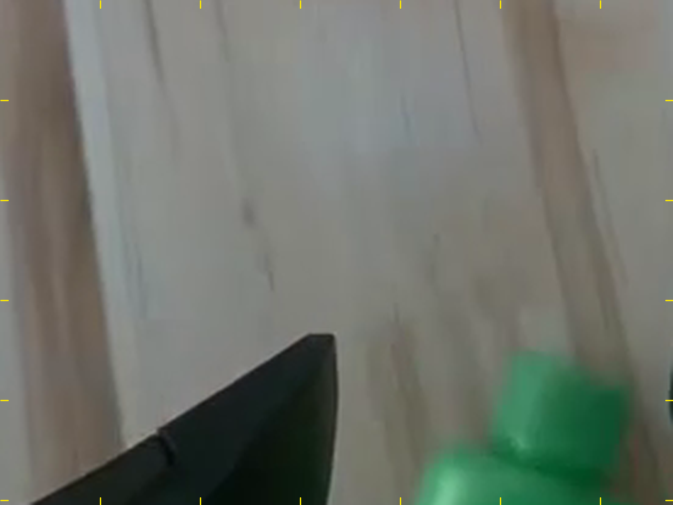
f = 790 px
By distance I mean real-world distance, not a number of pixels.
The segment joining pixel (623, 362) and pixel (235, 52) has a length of 10.1 centimeters.
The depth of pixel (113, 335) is 16.2 centimeters.
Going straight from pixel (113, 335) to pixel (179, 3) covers 7.0 centimeters.
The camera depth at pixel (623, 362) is 15.0 centimeters.
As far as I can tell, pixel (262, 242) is 16.1 centimeters from the camera.
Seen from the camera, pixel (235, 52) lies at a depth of 16.8 centimeters.
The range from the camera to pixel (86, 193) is 16.7 centimeters.
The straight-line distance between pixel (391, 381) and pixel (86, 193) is 7.2 centimeters.
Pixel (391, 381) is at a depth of 15.5 centimeters.
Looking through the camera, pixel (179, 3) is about 17.0 centimeters away.
